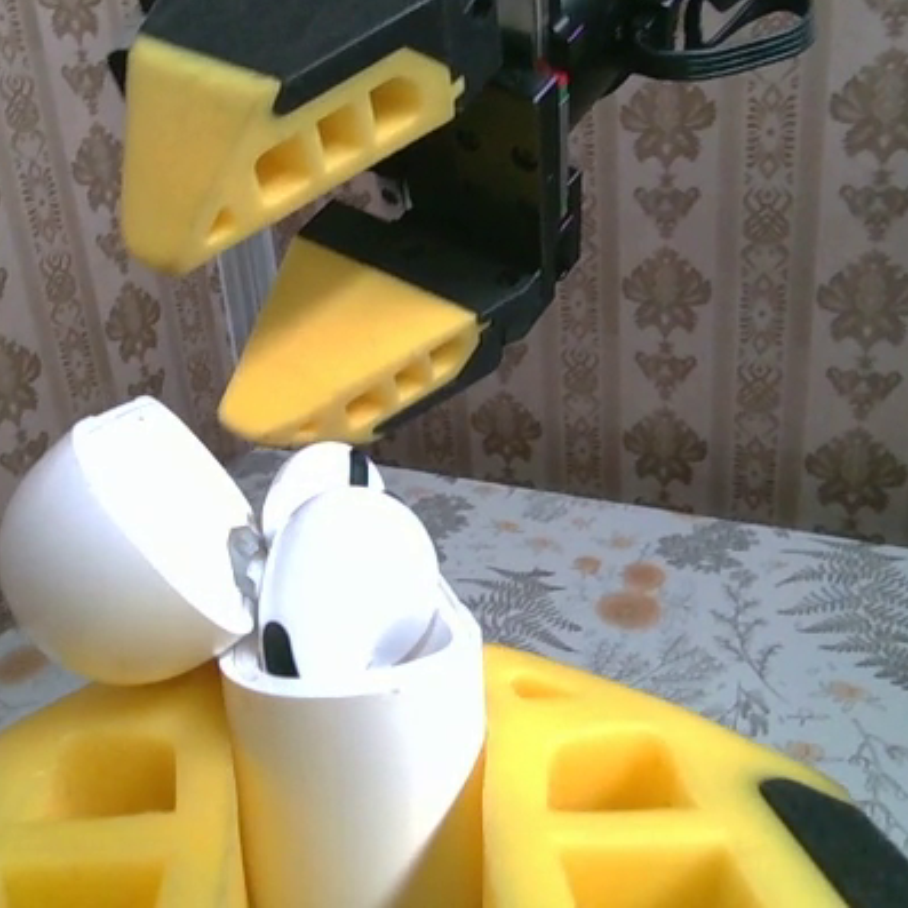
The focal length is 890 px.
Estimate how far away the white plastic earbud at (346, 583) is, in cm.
7.6
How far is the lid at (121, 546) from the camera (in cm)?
6.5
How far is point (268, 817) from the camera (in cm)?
6.3
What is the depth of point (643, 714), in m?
0.070
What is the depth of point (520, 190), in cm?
20.4
